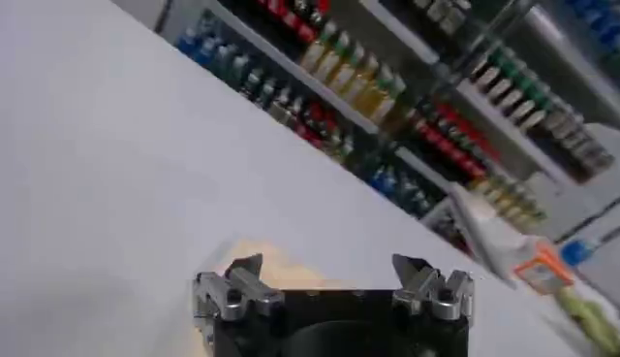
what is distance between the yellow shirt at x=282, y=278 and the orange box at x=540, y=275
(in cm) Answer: 90.8 cm
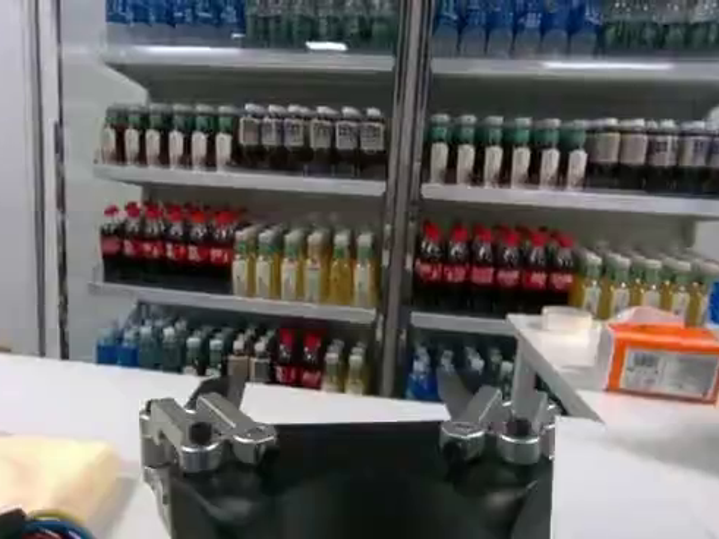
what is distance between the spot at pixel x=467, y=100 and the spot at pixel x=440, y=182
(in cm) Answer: 31.8 cm
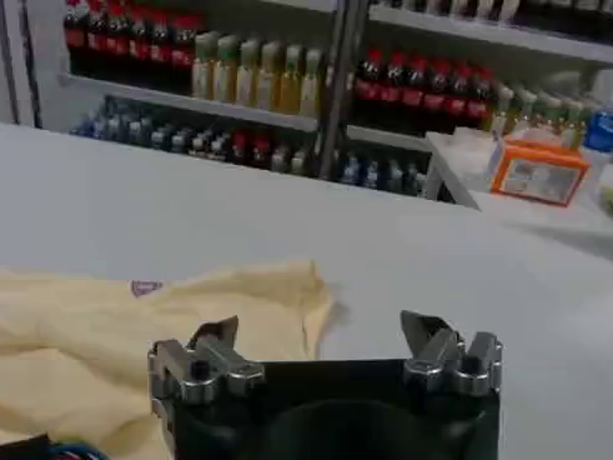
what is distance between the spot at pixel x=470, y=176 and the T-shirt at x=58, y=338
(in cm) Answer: 77.3 cm
